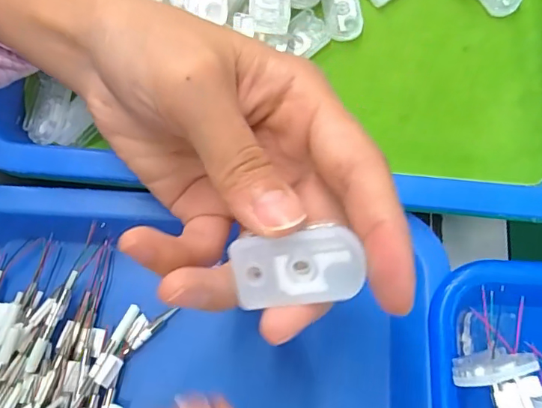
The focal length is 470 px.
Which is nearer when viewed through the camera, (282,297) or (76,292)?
(282,297)

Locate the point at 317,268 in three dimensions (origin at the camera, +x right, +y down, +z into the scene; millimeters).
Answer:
(13, 18, 131)

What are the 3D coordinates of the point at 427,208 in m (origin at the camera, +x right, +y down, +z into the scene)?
(0.075, 0.002, 0.225)

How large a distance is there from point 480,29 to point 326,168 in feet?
0.630

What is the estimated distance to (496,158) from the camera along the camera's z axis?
25.0 centimetres

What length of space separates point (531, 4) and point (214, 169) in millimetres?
240

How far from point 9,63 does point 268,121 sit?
15.1cm

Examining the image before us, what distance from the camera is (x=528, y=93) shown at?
0.859ft

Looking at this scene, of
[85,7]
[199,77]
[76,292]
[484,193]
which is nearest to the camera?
[199,77]

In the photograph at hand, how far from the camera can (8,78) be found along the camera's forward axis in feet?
0.755

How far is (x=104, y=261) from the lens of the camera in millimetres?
256

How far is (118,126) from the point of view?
17.1 cm

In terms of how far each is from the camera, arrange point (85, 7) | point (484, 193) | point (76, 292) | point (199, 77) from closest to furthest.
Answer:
point (199, 77) < point (85, 7) < point (484, 193) < point (76, 292)

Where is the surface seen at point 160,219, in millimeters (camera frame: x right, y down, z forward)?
(-56, 8, 237)

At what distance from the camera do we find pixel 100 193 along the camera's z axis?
0.786ft

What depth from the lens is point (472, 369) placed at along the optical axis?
197 mm

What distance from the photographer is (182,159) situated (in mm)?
171

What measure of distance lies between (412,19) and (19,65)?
214mm

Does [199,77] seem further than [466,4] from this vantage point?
No

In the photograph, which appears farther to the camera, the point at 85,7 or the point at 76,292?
the point at 76,292

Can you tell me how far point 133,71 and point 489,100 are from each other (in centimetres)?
20.4

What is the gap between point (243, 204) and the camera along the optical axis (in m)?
0.134

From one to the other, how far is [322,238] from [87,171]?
14.9cm
